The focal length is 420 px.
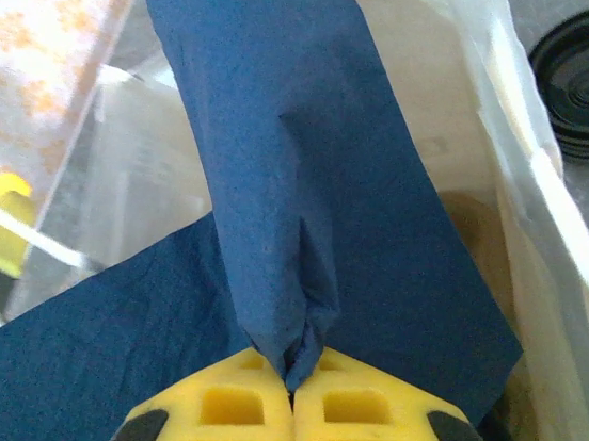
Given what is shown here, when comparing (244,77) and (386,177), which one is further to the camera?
(386,177)

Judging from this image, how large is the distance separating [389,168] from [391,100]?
1.9 centimetres

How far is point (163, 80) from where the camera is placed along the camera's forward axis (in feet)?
0.513

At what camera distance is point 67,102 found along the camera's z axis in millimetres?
668

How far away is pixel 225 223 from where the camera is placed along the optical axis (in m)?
0.083

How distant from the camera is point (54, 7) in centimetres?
61.6

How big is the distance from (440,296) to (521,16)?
12.72 inches

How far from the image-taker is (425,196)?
12.3cm

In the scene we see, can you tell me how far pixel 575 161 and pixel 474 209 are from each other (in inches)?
3.51

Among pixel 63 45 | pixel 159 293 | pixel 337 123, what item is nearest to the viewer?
pixel 337 123

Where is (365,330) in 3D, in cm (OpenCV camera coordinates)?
(2.1, 3.2, 12.2)

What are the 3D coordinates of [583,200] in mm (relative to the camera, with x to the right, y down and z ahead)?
(206, -14, 294)

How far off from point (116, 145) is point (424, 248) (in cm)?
10.8

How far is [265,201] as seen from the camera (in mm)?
77

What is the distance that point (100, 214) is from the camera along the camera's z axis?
139mm

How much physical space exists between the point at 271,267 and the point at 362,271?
0.049m

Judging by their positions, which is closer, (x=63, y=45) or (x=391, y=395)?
(x=391, y=395)

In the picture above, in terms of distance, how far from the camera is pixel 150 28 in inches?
22.99

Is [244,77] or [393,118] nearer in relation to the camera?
[244,77]

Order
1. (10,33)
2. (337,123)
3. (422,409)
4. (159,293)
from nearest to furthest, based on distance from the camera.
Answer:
(422,409)
(337,123)
(159,293)
(10,33)

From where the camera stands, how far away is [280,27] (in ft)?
0.294

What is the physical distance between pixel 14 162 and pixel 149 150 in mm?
604

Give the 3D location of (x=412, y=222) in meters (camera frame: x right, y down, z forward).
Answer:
(0.035, 0.000, 0.123)
